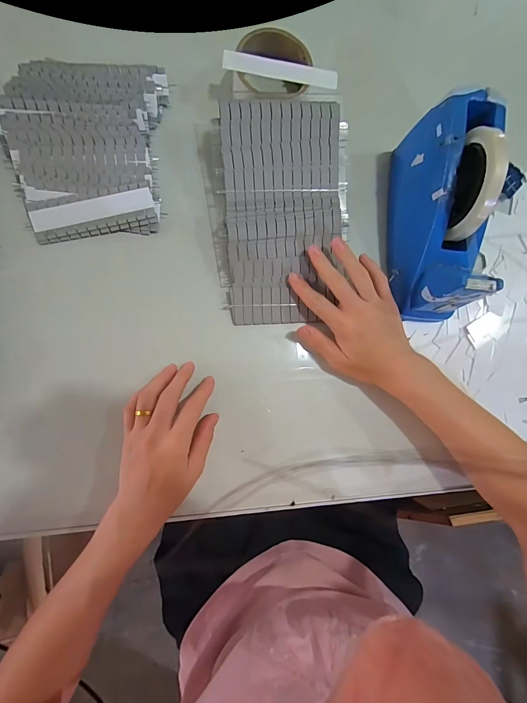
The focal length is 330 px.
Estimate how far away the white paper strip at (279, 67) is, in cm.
35.2
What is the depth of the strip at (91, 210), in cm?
34.8
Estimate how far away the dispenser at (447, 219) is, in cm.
34.2
